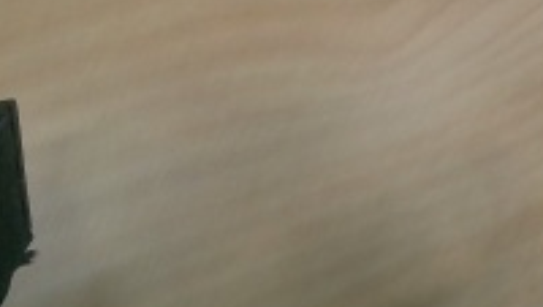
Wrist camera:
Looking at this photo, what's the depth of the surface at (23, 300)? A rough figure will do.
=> Approximately 11 centimetres
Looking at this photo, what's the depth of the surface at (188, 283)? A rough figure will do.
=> Approximately 12 centimetres
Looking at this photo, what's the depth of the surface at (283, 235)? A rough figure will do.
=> Approximately 13 centimetres
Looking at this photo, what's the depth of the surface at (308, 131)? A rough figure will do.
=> Approximately 14 centimetres
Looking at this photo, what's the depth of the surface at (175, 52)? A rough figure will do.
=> Approximately 14 centimetres
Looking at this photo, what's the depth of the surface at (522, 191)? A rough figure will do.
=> Approximately 14 centimetres
